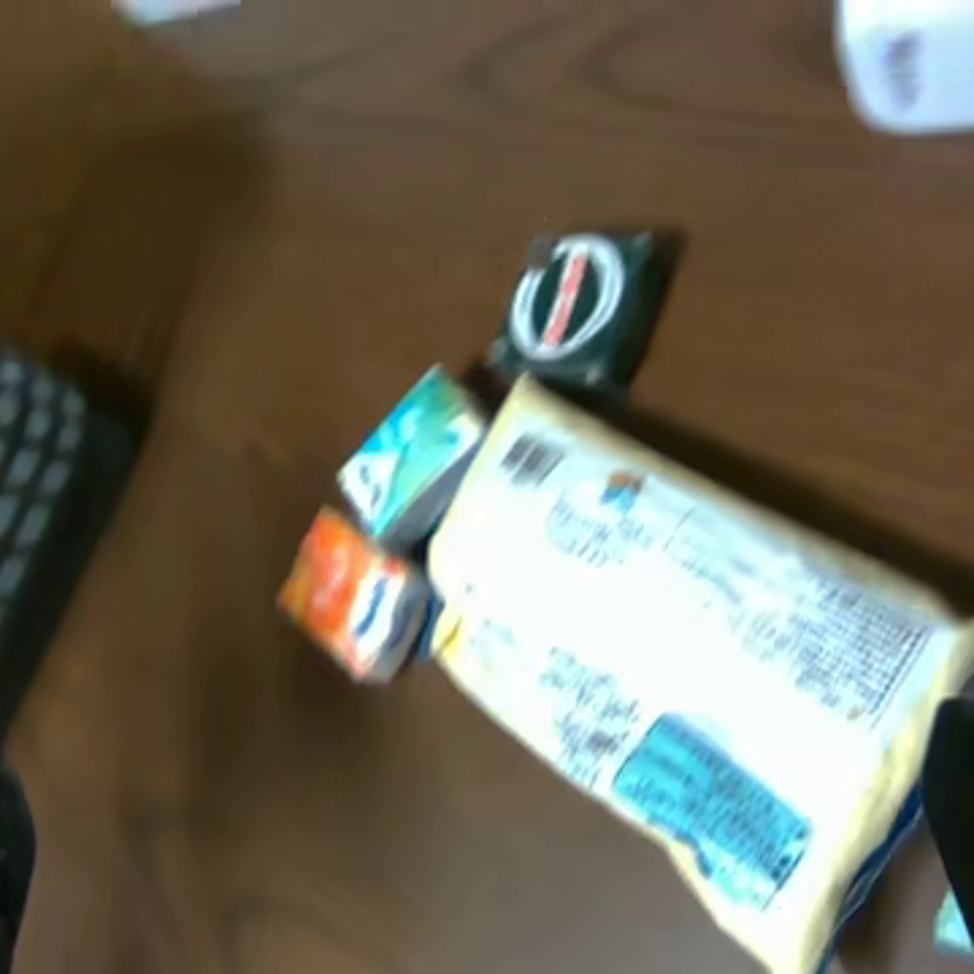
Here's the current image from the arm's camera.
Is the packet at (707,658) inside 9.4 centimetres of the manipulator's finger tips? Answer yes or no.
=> no
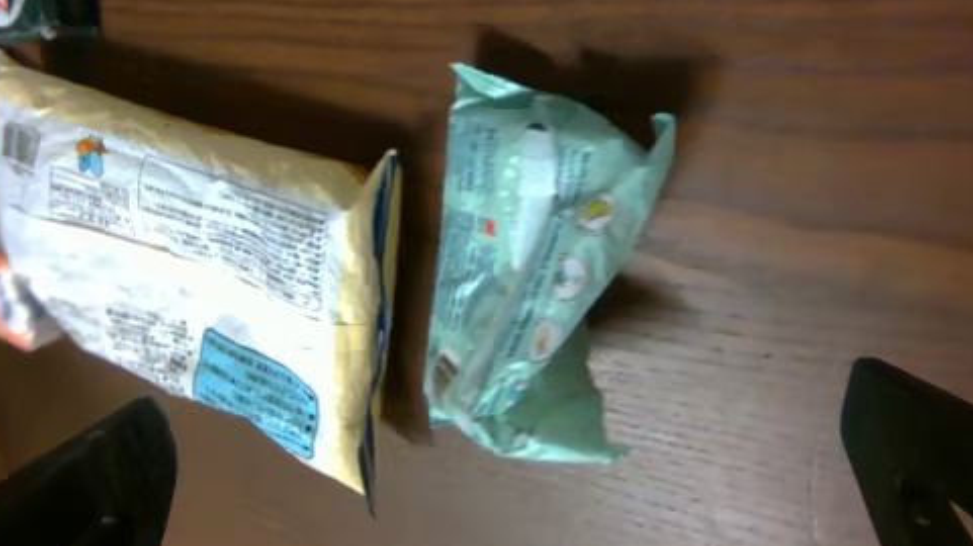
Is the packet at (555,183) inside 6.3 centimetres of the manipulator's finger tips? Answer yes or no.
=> no
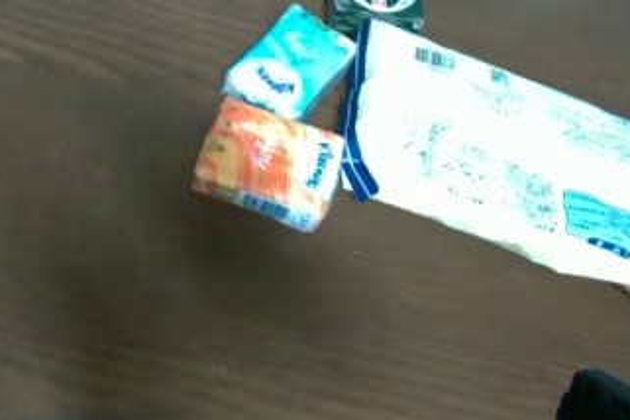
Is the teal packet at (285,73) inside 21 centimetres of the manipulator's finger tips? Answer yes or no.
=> no
